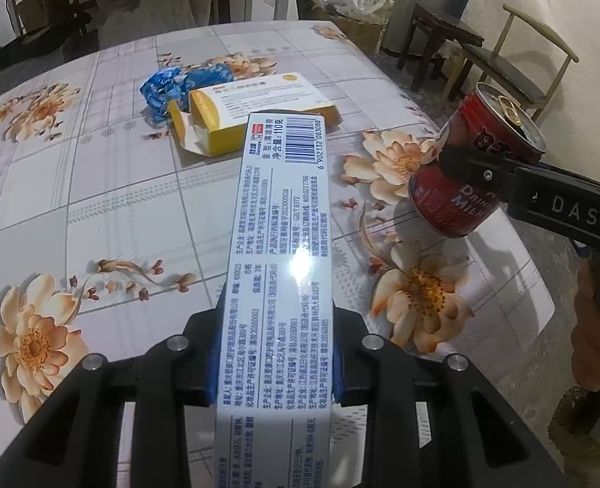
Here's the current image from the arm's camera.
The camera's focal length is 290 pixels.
What's the depth to the surface at [410, 131]? Tell me briefly.
It's roughly 11.0 in from the lens.
Identify whichever of the surface at [110, 261] and the surface at [210, 131] lies farther from the camera. Tell me briefly.
The surface at [210, 131] is deeper.
Depth of the surface at [275, 44] from the viewer? Tell me briefly.
About 13.9 in from the camera.
Work out how far the surface at [243, 338] is from the camera's viewpoint. Tell me briefly.
Maybe 3.1 in.
